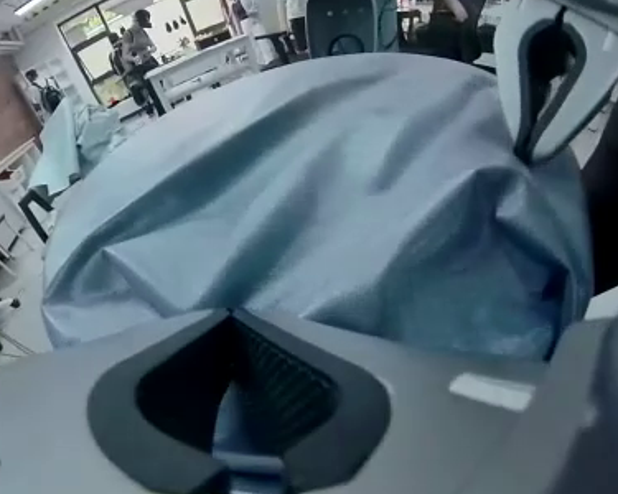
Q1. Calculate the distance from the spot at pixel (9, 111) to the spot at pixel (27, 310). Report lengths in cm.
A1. About 409.4 cm.

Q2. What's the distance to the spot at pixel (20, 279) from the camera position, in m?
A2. About 1.106 m.

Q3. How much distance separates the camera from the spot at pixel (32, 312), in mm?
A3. About 936 mm.

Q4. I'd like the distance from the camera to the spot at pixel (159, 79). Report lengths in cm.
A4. About 111.1 cm.

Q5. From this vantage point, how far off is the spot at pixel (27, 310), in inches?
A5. About 37.0 in.

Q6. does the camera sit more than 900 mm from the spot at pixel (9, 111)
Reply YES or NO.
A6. YES.

